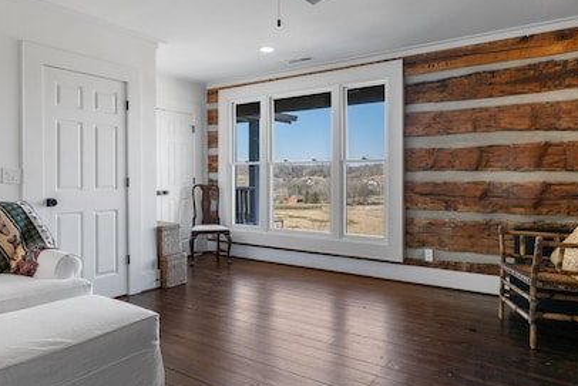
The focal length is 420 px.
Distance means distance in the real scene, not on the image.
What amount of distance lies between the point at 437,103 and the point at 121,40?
324 centimetres

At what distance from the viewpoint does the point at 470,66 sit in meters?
4.34

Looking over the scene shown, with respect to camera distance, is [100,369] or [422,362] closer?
[100,369]

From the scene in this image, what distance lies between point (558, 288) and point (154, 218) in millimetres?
3447

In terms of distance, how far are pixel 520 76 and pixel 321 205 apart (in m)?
2.51

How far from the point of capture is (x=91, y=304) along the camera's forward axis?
2.10 meters

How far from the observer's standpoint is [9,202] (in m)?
2.84

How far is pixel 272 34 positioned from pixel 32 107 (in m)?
2.26

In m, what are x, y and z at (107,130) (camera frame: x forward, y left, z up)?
(3.75, 1.68, 0.58)

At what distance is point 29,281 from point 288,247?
3473 millimetres

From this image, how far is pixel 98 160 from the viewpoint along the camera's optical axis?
12.1ft

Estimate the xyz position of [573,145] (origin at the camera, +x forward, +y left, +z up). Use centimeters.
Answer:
(393, -250, 42)

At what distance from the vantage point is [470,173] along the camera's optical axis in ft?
14.3

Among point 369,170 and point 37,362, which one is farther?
point 369,170

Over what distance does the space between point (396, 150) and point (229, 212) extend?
2.54m

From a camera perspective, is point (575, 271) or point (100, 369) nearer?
point (100, 369)

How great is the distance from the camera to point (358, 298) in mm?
4098

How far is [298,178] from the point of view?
554 cm

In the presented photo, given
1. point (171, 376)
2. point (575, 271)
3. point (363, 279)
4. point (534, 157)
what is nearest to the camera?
point (171, 376)

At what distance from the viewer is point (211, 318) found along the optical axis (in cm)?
341

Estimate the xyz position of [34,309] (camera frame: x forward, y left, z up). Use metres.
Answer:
(2.00, 1.26, -0.58)

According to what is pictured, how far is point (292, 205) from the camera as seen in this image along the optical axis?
561 centimetres

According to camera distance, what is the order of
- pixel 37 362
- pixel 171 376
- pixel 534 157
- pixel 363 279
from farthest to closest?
pixel 363 279 → pixel 534 157 → pixel 171 376 → pixel 37 362
